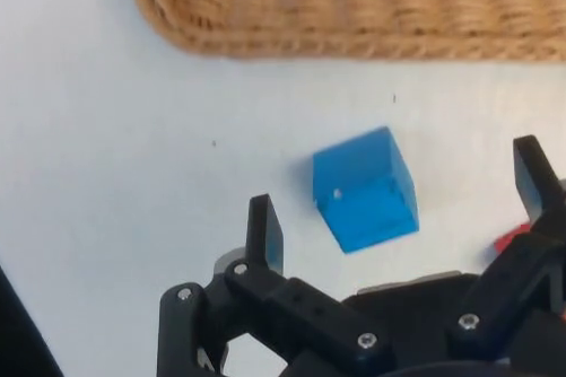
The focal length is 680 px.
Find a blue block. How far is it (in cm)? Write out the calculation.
Location: (364, 190)
Edge pixels: (345, 142), (382, 241)
Span in pixels = sqrt((382 - 345)^2 + (241 - 142)^2) = 106 px
Physical span: about 6.5 cm
Depth = focal length * physical span / span in pixels = 680 * 6.5 / 106 = 41.7 cm
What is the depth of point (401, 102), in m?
0.41
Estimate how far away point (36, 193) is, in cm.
46.5
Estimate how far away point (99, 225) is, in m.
0.48
